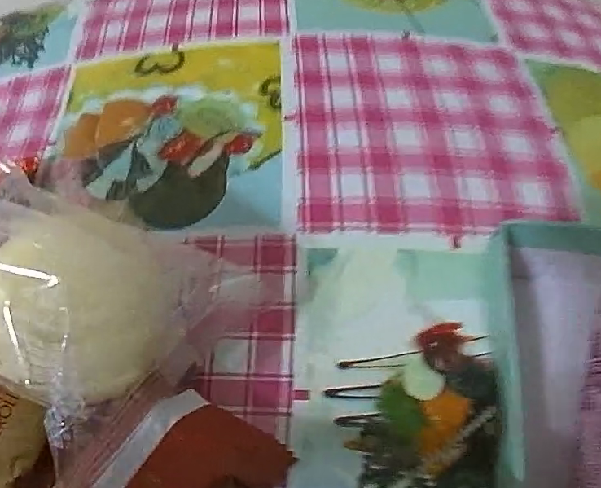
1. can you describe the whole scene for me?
a table is covered with a cloth of pink checks and food pictures. at the lower left there's a pale round item in clear plastic next to a dark red packet, with a bit of a brownish package at the edge. on the right is part of an open container with a mint green rim and a pale inside.
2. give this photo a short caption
packaged snacks and an open container on a cheerful patterned tablecloth.
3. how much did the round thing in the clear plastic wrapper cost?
i can't tell what it cost, since no price is visible in the photo.
4. Please compute the straight-line distance between the mint-rimmed tray at <507, 360> and the bun at <63, 327>.
~121 mm
5. The surface at <74, 360> closer than the surface at <475, 460>? Write 1 for yes and 0 for no.
1
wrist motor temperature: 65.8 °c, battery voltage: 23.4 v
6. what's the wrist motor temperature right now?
the wrist motor is at 65.8 °c.
7. Of the surface at <370, 449> and the surface at <433, 180>, which has the smaller depth?
the surface at <370, 449>
8. What is the depth value of the bun at <63, 327>?
~109 mm
